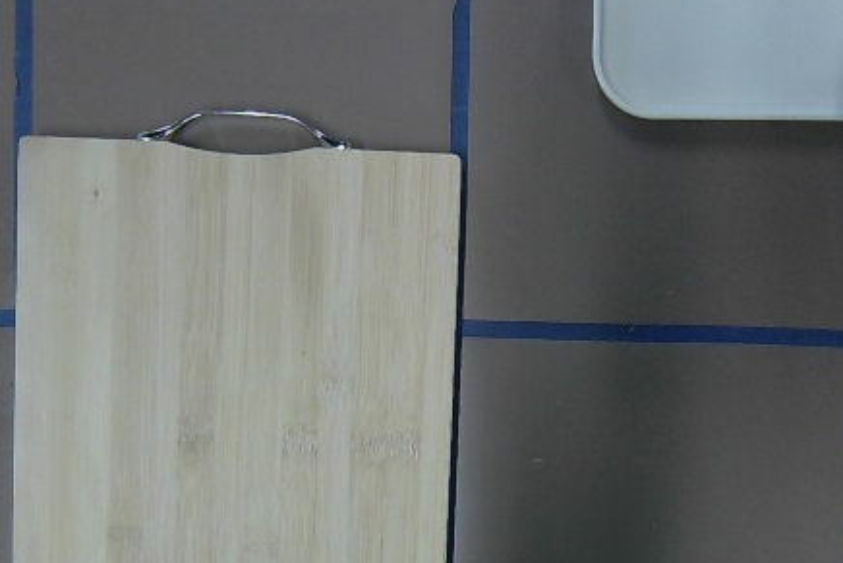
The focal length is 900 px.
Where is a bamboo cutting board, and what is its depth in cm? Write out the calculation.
Position in the image: (238, 320)
Endpoints: (16, 434), (449, 449)
Size in pixels = √((449 − 16)² + (449 − 434)²) = 433 px
Actual size ≈ 24.2 cm
Depth = focal length × actual size ÷ size in pixels = 900 × 24.2 ÷ 433 = 50.3 cm
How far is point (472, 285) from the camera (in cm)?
50.6
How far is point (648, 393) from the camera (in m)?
0.508
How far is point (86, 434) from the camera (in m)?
0.500
